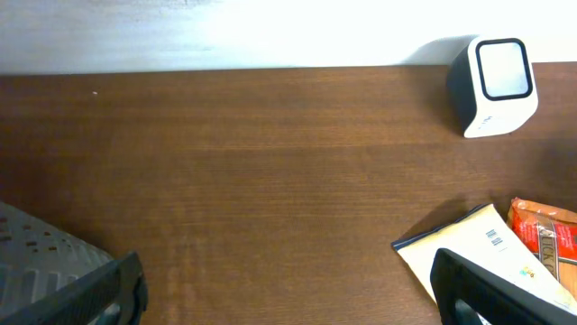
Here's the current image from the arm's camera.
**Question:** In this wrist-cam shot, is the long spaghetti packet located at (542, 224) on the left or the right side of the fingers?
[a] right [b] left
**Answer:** [a] right

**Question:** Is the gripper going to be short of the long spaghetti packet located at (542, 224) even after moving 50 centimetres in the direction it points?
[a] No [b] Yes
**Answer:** [a] No

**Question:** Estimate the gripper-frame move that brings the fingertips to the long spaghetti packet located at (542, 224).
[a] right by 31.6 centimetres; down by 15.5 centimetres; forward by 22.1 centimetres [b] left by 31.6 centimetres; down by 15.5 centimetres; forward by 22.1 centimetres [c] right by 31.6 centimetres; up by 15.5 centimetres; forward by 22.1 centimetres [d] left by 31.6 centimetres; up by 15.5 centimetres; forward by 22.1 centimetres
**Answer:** [a] right by 31.6 centimetres; down by 15.5 centimetres; forward by 22.1 centimetres

